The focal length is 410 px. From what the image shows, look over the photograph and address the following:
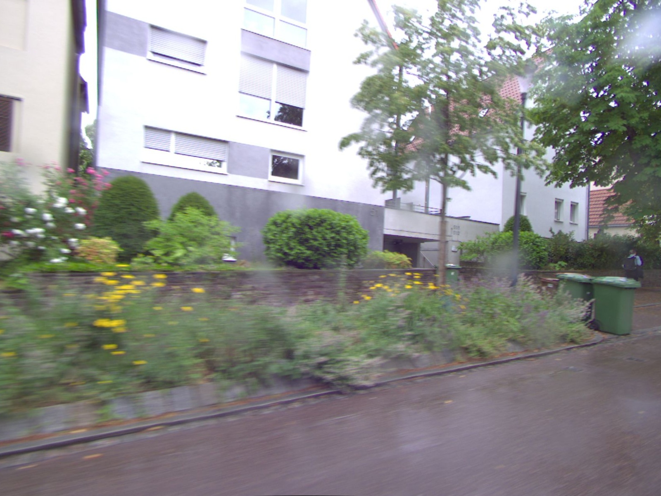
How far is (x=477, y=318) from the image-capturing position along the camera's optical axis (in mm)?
6903

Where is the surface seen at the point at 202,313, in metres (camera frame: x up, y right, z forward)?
(-0.74, -1.49, 4.65)

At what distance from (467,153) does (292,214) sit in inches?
192

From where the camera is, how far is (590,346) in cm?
716

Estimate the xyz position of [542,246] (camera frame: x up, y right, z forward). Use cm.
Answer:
(8, 843, 1674)

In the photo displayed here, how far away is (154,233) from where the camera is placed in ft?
30.7

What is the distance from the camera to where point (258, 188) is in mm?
13699

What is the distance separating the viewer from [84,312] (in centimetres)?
397

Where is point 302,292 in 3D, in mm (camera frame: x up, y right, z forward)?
(-991, -671, 9447)

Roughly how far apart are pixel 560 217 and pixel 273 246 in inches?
754

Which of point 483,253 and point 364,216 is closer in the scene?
point 364,216

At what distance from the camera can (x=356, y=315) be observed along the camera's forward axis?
645 cm

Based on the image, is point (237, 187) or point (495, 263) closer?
point (237, 187)

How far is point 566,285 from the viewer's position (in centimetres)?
931

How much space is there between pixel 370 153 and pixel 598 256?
47.4ft

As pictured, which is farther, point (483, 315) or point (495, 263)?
point (495, 263)

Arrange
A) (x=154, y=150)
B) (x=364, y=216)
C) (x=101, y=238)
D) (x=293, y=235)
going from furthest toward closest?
(x=364, y=216), (x=154, y=150), (x=293, y=235), (x=101, y=238)

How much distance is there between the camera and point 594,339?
7.68m

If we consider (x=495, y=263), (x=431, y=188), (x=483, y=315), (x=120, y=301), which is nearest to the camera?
(x=120, y=301)

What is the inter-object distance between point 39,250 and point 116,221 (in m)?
2.01

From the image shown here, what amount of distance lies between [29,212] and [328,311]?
241 inches

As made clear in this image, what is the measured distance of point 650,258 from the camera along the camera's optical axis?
20098 mm

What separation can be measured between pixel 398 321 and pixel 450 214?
1733cm
